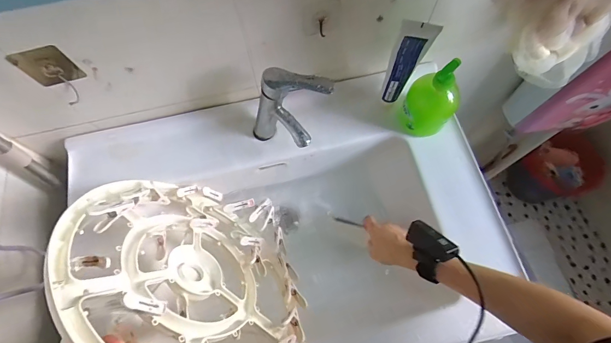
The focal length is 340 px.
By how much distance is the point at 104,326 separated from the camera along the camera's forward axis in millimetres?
464

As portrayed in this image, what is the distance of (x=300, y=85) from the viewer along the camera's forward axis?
0.50 meters

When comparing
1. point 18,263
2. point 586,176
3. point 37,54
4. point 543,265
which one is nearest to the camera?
point 37,54

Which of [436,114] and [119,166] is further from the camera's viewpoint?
[119,166]

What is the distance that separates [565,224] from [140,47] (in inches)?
59.39

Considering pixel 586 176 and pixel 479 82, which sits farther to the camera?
pixel 586 176

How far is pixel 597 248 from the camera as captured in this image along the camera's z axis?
1215mm

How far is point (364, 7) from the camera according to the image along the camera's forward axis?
52.1cm

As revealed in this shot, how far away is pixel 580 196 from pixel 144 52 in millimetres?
1462

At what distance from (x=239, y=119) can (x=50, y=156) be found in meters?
0.36

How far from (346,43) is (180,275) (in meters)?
0.46

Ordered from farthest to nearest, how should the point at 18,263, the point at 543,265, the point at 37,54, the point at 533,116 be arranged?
the point at 543,265, the point at 533,116, the point at 18,263, the point at 37,54

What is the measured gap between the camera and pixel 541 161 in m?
1.20

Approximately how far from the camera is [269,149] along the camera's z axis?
0.65 meters

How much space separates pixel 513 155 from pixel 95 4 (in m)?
1.09

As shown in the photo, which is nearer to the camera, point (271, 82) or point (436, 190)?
point (271, 82)

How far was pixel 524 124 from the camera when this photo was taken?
0.89m

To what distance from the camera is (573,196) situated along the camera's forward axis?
1.24 metres

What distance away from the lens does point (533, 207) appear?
1.33 metres

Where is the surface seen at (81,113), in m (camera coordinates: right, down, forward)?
(-0.390, -0.101, 0.587)

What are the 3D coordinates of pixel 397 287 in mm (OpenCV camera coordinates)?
(160, 202, 588)

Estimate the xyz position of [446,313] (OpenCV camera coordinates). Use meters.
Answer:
(0.215, 0.218, 0.515)

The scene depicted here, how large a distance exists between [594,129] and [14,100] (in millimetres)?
1510
